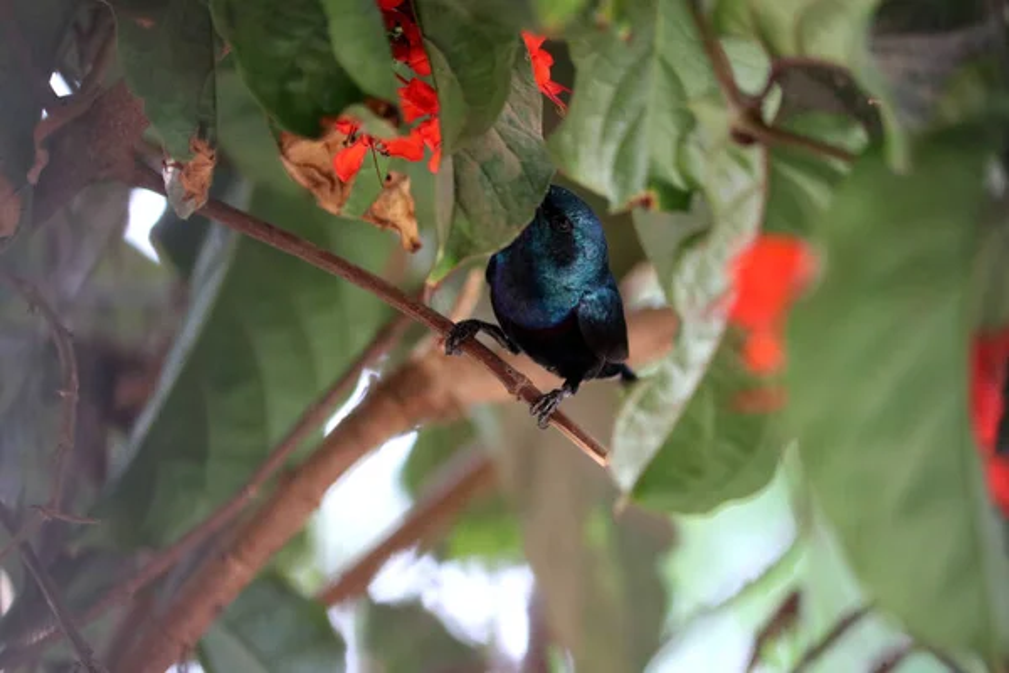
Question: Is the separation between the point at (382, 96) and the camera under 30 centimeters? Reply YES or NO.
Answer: NO

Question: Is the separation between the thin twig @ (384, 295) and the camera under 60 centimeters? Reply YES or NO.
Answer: YES

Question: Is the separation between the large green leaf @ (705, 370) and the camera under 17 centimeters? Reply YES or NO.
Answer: NO

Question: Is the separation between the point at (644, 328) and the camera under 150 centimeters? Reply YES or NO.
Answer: YES

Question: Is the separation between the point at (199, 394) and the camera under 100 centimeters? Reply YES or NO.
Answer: YES

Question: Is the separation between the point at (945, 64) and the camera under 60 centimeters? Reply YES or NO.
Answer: YES

